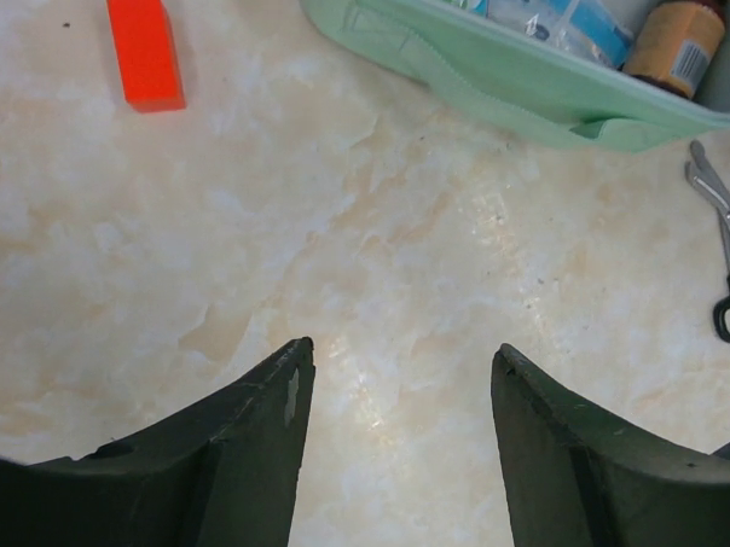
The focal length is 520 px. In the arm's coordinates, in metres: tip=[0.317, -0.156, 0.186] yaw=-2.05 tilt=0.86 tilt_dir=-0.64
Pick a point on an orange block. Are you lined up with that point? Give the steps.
Orange block: pixel (145, 54)
Where the gripper would land if it went straight down: (346, 314)
Gap right in the picture ~ -0.105 m
Gap up in the picture ~ 0.134 m
Picture right, in the arm's axes = (cos(yaw), sin(yaw)) = (cos(-2.05), sin(-2.05)) = (-0.461, -0.887)
Picture up, in the arm's axes = (-sin(yaw), cos(yaw)) = (0.887, -0.461)
Move = gap right * picture right + gap up * picture up = -0.105 * (-0.461, -0.887) + 0.134 * (0.887, -0.461) = (0.167, 0.031) m
Goal = tip + move = (0.317, -0.156) + (0.167, 0.031) = (0.484, -0.125) m
Distance to move = sqrt(0.167**2 + 0.031**2) = 0.170 m
Lined up (within 0.02 m)? 0.170 >= 0.02, so no
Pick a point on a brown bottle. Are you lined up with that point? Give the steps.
Brown bottle: pixel (678, 41)
Where the gripper would land if it went straight down: (346, 314)
Gap right in the picture ~ 0.180 m
Gap up in the picture ~ 0.154 m
Picture right, in the arm's axes = (cos(yaw), sin(yaw)) = (cos(-2.05), sin(-2.05)) = (-0.461, -0.887)
Picture up, in the arm's axes = (-sin(yaw), cos(yaw)) = (0.887, -0.461)
Move = gap right * picture right + gap up * picture up = 0.180 * (-0.461, -0.887) + 0.154 * (0.887, -0.461) = (0.054, -0.231) m
Goal = tip + move = (0.317, -0.156) + (0.054, -0.231) = (0.371, -0.387) m
Distance to move = sqrt(0.054**2 + (-0.231)**2) = 0.237 m
Lined up (within 0.02 m)? 0.237 >= 0.02, so no
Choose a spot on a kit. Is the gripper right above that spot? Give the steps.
Kit: pixel (529, 94)
Where the gripper would land if it went straight down: (346, 314)
Gap right in the picture ~ 0.092 m
Gap up in the picture ~ 0.120 m
Picture right, in the arm's axes = (cos(yaw), sin(yaw)) = (cos(-2.05), sin(-2.05)) = (-0.461, -0.887)
Picture up, in the arm's axes = (-sin(yaw), cos(yaw)) = (0.887, -0.461)
Move = gap right * picture right + gap up * picture up = 0.092 * (-0.461, -0.887) + 0.120 * (0.887, -0.461) = (0.064, -0.137) m
Goal = tip + move = (0.317, -0.156) + (0.064, -0.137) = (0.381, -0.293) m
Distance to move = sqrt(0.064**2 + (-0.137)**2) = 0.151 m
Lined up (within 0.02 m)? 0.151 >= 0.02, so no
